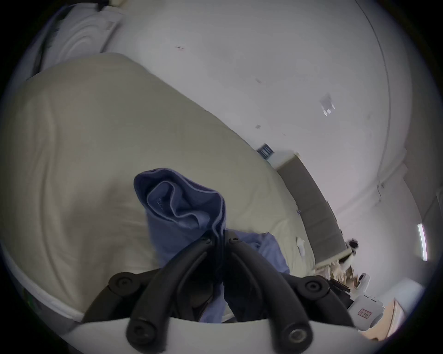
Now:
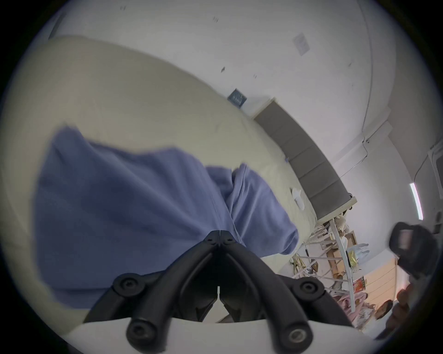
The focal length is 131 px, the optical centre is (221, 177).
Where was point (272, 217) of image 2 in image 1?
[276, 262]
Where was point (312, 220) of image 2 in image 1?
[310, 263]
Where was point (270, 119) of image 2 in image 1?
[290, 173]
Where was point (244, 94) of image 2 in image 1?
[271, 148]
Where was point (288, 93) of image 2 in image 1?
[309, 148]
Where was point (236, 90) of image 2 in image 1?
[265, 144]
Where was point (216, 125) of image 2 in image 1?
[251, 194]
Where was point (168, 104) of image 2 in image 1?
[226, 183]
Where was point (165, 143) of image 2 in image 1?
[229, 218]
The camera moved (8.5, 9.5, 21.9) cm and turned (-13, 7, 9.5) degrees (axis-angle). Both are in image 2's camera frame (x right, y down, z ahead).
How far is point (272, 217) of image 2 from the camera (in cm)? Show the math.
Same point in image 1: (276, 262)
Lens distortion: too large to triangulate
Estimated depth ≈ 19.8 cm
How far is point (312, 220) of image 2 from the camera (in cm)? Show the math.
Same point in image 1: (310, 263)
Lens distortion: too large to triangulate
Estimated depth ≈ 64.2 cm
